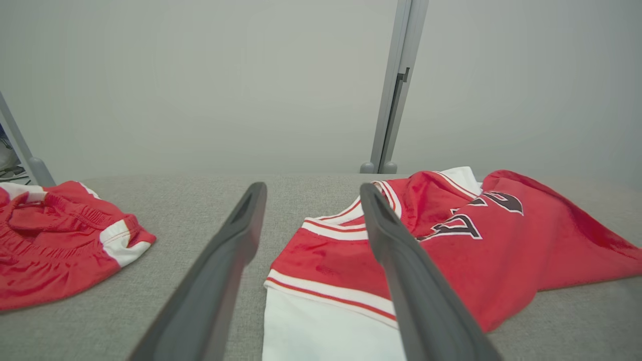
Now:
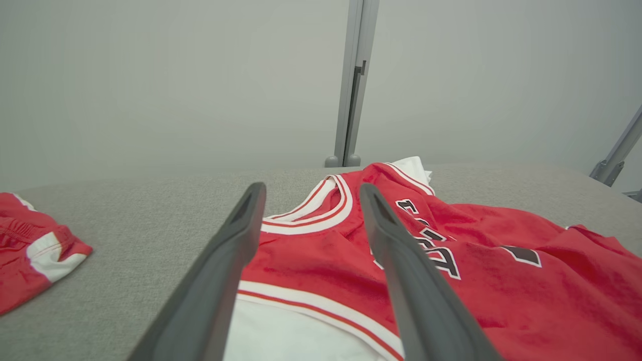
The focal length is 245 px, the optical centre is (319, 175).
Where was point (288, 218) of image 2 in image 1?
[336, 221]
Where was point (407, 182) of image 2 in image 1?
[459, 192]
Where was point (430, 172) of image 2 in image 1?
[482, 183]
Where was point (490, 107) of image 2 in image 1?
[539, 117]
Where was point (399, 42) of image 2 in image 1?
[445, 49]
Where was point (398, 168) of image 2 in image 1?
[449, 178]
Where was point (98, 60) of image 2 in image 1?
[156, 63]
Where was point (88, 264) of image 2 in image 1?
[152, 252]
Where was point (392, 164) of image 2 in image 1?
[442, 173]
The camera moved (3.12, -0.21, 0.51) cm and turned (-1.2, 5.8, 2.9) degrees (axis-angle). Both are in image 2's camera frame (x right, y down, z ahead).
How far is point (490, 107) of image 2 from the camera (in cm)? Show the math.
In image 1: (539, 117)
Lens distortion: too large to triangulate
Depth ≈ 70.9 cm
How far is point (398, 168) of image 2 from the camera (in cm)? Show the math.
In image 1: (449, 178)
Lens distortion: small
Corrected for the turn = (449, 178) rotated by (1.2, -5.8, -2.9) degrees = (419, 167)
Disparity in x = 419 - 398 = 21 px
Pixels from centre = 419 - 319 = 100 px
Depth = (focal length * move right - pixels from centre * move ahead) / disparity = (245 * 3.12 - 100 * 0.51) / 21 = (764.4 - 51) / 21 = 713.4 / 21 = 34.0 cm
